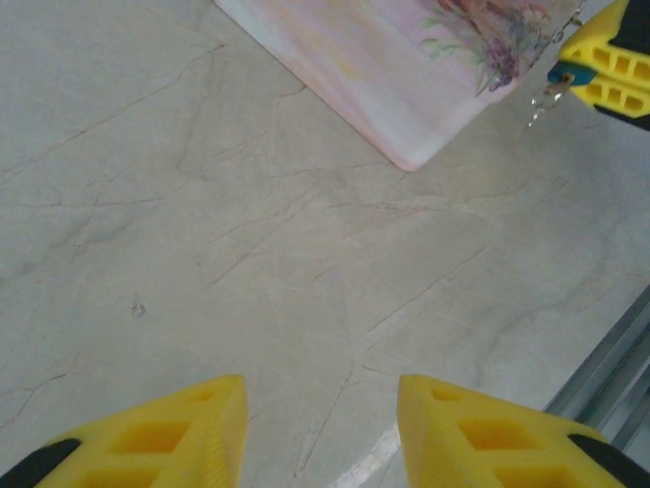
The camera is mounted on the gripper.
<question>distance from pixel (296, 216) to pixel (332, 171)?
(A) 38 mm (B) 8 mm (C) 18 mm</question>
<answer>A</answer>
<question>Out of pixel (366, 177) and pixel (57, 166), which is closer in?
(A) pixel (366, 177) (B) pixel (57, 166)</question>
<answer>B</answer>
<question>pixel (296, 216) further than 100 mm from cam
(A) Yes (B) No</question>
<answer>A</answer>
<question>i need the depth for pixel (216, 450)
(A) 31 mm (B) 69 mm</question>
<answer>B</answer>
